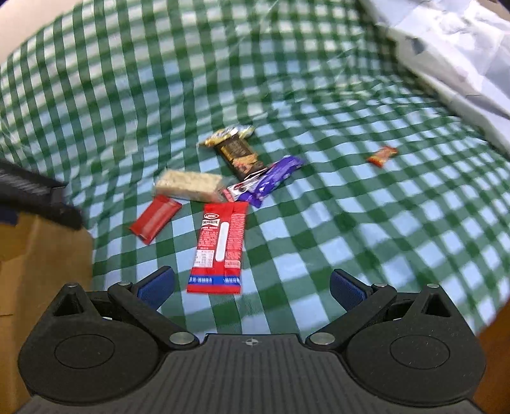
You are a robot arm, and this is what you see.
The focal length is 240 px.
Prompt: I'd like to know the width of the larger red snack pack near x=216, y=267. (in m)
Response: 0.055 m

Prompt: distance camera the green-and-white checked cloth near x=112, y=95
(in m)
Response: 0.424 m

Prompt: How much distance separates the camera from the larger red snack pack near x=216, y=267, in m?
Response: 0.266 m

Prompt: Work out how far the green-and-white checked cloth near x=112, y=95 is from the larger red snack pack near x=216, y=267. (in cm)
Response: 45.8 cm

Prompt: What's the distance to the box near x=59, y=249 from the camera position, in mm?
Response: 231 mm

